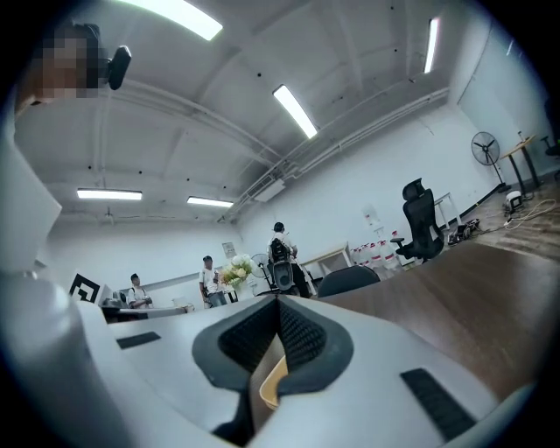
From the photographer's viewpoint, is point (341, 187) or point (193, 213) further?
point (193, 213)

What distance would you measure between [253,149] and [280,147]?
0.708 metres

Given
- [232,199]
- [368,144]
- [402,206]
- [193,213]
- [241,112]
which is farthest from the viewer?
[232,199]

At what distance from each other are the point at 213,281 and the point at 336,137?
4.313m

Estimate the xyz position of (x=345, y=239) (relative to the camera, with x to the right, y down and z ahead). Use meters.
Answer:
(1.498, 0.219, 2.863)

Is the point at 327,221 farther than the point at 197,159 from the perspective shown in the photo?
Yes

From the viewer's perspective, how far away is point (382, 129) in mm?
2223

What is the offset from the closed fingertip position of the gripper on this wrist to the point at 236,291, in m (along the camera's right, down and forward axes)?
(-0.189, 0.228, 0.446)

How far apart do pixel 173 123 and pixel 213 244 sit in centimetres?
320.0

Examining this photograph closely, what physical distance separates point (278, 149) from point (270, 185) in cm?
93.1

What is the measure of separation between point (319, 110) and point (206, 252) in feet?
15.269

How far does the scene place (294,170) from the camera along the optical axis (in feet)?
9.841

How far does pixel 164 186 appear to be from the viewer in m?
2.308

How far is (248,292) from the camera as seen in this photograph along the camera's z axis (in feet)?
1.844

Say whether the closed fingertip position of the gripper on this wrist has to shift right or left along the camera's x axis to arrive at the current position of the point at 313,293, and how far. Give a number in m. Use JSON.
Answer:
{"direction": "right", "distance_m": 0.692}

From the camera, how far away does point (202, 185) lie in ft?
9.456

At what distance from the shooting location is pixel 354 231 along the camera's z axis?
2.735 m

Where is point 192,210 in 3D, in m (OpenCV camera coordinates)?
(-2.517, -0.561, 3.409)

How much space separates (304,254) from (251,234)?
2028 millimetres

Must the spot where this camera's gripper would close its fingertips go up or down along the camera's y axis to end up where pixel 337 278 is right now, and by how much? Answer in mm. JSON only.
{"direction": "down", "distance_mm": 275}

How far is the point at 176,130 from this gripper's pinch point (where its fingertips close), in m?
2.731

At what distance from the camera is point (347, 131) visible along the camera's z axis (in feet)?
8.495

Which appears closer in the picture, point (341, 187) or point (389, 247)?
point (389, 247)

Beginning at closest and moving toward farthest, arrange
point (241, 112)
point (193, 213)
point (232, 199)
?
point (241, 112), point (193, 213), point (232, 199)

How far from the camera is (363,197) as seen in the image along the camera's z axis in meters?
2.615

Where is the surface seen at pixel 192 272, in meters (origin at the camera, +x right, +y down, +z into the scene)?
(-2.269, 1.115, 3.006)

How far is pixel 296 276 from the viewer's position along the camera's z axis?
2.253 metres
